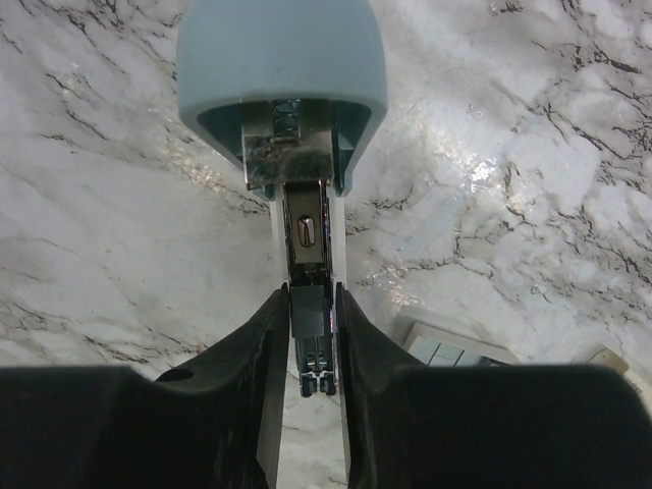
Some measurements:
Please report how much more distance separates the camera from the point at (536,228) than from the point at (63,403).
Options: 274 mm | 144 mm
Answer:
144 mm
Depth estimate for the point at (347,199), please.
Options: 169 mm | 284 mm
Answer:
169 mm
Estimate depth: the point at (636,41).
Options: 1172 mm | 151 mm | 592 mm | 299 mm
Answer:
151 mm
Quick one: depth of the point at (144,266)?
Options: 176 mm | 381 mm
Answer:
176 mm
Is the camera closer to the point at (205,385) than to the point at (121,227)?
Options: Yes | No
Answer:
Yes
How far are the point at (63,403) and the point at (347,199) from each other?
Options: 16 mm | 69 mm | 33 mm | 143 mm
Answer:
143 mm
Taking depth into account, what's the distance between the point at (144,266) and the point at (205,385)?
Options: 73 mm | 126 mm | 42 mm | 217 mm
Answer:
126 mm
